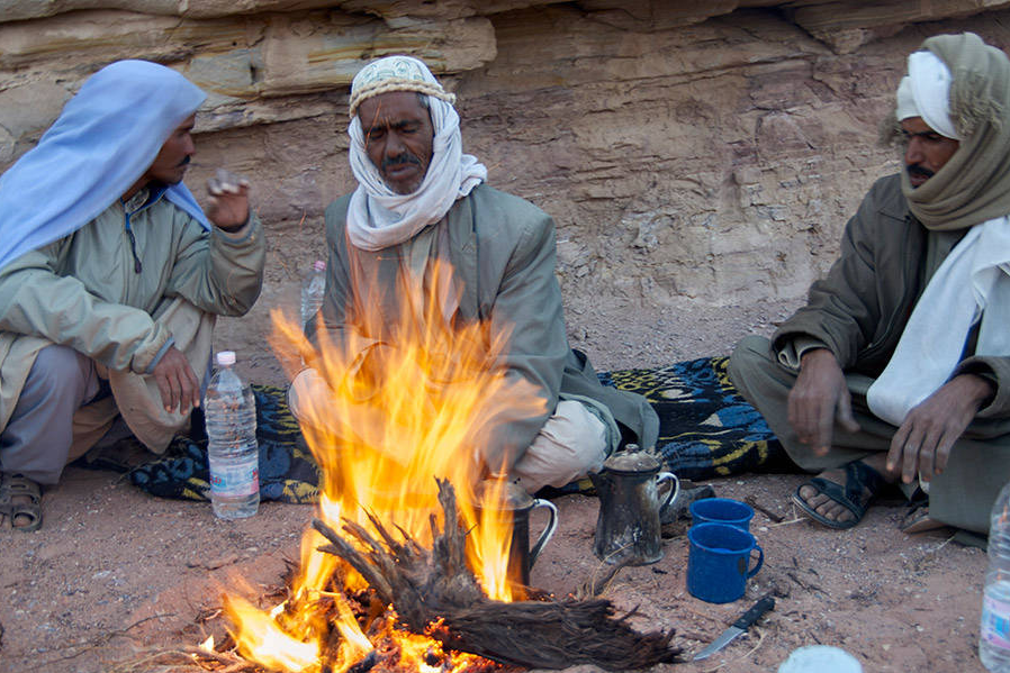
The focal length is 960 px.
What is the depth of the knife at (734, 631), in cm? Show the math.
Edges: (698, 660), (774, 597)
Real size across the view ≈ 29.7 cm
Size in pixels = √((774 − 698)² + (660 − 597)²) = 99 px
Distance from the camera = focal length × real size / size in pixels = 960 × 29.7 / 99 = 288.0 cm
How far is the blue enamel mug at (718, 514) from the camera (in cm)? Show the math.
Edges: (689, 509), (753, 516)
Real size across the view ≈ 22.0 cm
Size in pixels = √((753 − 689)² + (516 − 509)²) = 64 px
Distance from the camera = focal length × real size / size in pixels = 960 × 22.0 / 64 = 330.0 cm
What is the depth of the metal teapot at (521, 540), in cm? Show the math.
Edges: (523, 488), (523, 585)
Real size across the view ≈ 30.6 cm
Size in pixels = 585 − 488 = 97 px
Distance from the camera = focal length × real size / size in pixels = 960 × 30.6 / 97 = 302.8 cm
